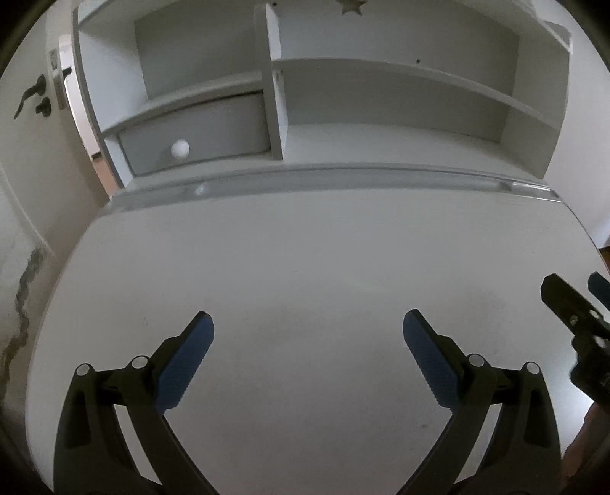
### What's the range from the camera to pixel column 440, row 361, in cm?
6.4 centimetres

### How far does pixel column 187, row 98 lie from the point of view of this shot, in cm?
21.4 centimetres

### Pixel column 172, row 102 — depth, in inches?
8.5 inches

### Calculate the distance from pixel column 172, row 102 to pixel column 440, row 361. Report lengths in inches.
13.5 inches

